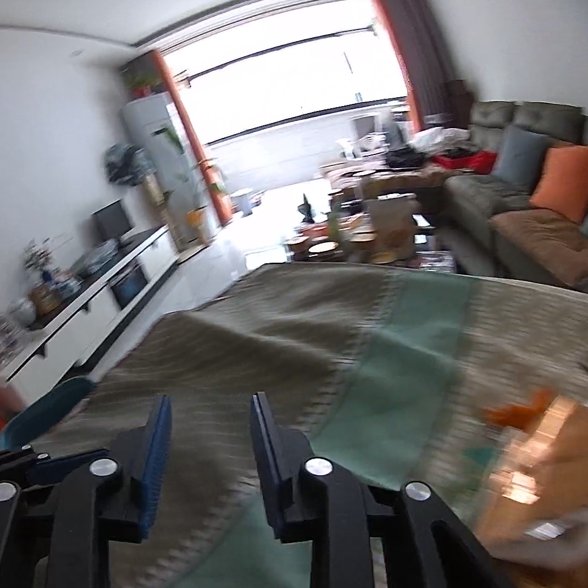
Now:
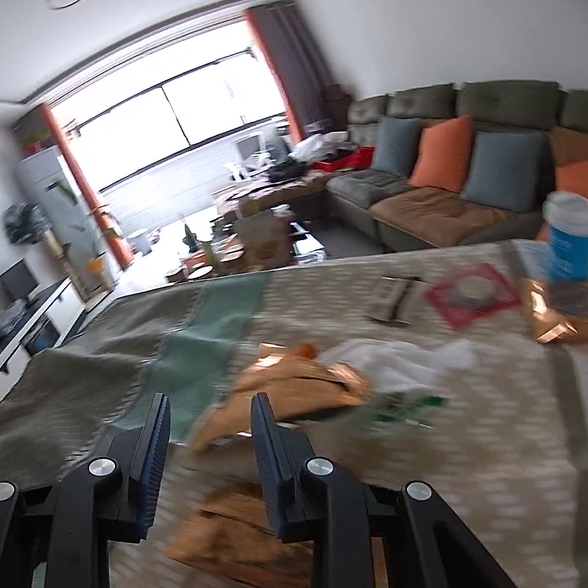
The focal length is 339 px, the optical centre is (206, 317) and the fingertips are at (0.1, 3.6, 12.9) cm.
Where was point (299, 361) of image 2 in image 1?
out of view
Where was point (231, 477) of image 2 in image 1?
[526, 563]
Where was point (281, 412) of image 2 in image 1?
out of view
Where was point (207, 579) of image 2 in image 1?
out of view
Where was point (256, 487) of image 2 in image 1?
[547, 572]
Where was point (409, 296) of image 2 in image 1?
out of view
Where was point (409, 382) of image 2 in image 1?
out of view
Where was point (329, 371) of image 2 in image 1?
out of view
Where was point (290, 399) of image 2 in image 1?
out of view
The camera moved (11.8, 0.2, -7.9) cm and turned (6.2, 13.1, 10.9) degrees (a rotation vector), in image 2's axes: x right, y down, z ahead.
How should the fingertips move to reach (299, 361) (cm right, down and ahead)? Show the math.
In image 1: out of view, so can't triangulate
Estimated depth ≈ 17.4 cm
Right of the camera = (x - centre x) * depth / focal length = (299 - 206) * 17.4 / 339 = 4.8 cm
Down from the camera = (y - centre y) * depth / focal length = (361 - 317) * 17.4 / 339 = 2.3 cm
From the fingertips = (right, down, depth) - fingertips = (4.8, 2.3, 17.4) - (0.1, 3.6, 12.9) = (4.7, -1.3, 4.5) cm
Between the fingers? no
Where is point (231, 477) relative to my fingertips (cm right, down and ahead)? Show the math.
In image 1: (526, 563)
Lens distortion: too large to triangulate
Estimated depth ≈ 16.0 cm
Right of the camera ≈ 1.3 cm
Down from the camera ≈ 8.3 cm
From the fingertips = (right, down, depth) - fingertips = (1.3, 8.3, 16.0) - (0.1, 3.6, 12.9) = (1.2, 4.7, 3.1) cm
Between the fingers? no
